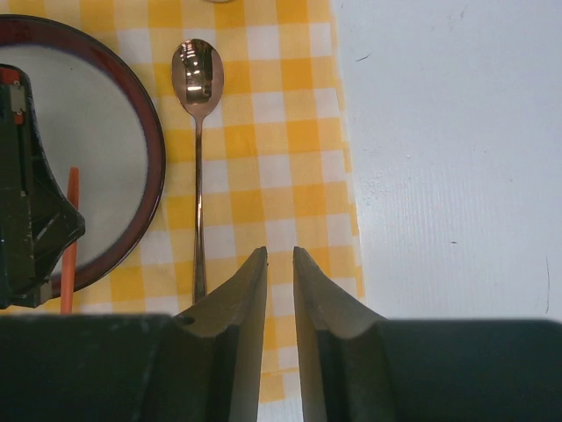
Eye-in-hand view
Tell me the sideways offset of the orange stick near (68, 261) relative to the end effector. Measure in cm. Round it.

Left 14 cm.

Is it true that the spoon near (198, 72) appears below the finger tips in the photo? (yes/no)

No.

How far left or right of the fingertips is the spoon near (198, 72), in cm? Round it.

Left 6 cm.

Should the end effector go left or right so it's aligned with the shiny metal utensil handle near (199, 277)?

Left.

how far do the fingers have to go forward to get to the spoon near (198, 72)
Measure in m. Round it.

0.16 m.

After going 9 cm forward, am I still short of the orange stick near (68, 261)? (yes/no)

No.

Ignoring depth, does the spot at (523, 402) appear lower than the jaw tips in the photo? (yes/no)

Yes.

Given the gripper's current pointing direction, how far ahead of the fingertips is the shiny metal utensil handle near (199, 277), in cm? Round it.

5 cm.

